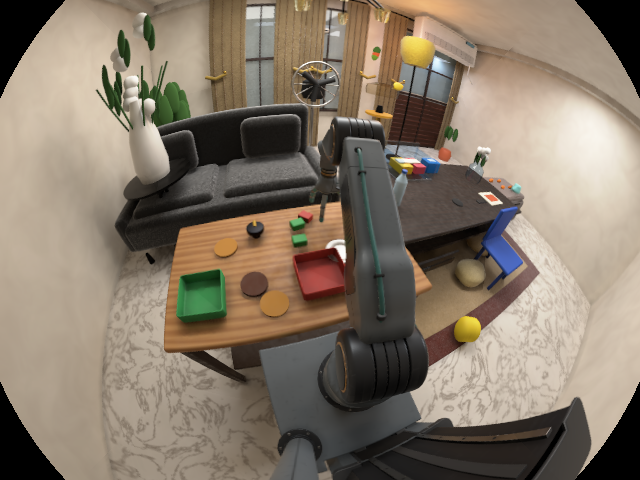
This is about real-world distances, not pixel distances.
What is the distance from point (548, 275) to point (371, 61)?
459.9cm

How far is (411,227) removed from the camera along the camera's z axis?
1.302 meters

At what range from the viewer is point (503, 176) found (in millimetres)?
3023

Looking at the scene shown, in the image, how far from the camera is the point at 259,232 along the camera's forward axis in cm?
73.1

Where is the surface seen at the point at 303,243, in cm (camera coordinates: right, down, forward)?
(-5.8, 1.2, 73.9)

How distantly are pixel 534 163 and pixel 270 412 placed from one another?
16.592ft

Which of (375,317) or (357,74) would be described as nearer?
(375,317)

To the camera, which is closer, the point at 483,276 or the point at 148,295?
the point at 148,295

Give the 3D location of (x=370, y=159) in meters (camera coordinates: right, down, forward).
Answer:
(0.082, -0.131, 0.319)

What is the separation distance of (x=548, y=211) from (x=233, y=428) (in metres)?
5.100

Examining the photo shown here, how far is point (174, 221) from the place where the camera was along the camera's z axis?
137.4 centimetres

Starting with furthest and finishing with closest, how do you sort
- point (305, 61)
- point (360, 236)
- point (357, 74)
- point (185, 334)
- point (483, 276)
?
1. point (357, 74)
2. point (305, 61)
3. point (483, 276)
4. point (185, 334)
5. point (360, 236)

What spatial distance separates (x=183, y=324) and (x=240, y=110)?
6.196ft

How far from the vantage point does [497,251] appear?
150.9 centimetres

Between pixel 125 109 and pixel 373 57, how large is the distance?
12.664 feet

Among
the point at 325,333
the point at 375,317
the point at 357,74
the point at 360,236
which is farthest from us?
the point at 357,74

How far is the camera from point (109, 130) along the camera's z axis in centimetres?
121.0

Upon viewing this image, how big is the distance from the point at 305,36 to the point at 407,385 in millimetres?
3792

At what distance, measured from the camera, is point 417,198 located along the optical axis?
157.1 centimetres

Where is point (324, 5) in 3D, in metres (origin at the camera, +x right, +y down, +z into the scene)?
(0.068, -3.551, 1.752)

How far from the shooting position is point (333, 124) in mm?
353

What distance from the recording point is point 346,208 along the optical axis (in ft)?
1.078

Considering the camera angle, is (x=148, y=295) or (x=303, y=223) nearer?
(x=303, y=223)
